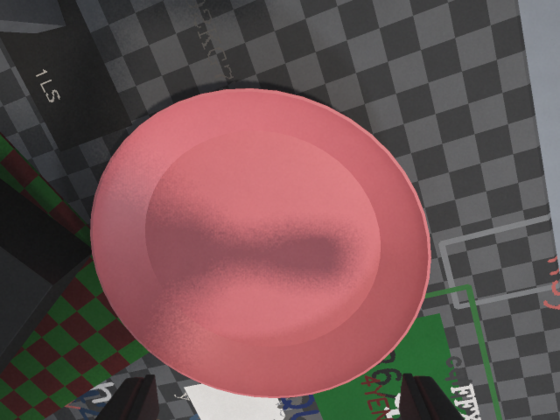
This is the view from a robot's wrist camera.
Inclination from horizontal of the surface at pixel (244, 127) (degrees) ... 34
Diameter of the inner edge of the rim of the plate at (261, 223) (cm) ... 15.3
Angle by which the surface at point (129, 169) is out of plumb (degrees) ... 48
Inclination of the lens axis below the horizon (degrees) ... 68
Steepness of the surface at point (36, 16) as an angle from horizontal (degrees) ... 90
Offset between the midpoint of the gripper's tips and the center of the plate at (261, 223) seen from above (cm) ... 2.4
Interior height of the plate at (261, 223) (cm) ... 1.6
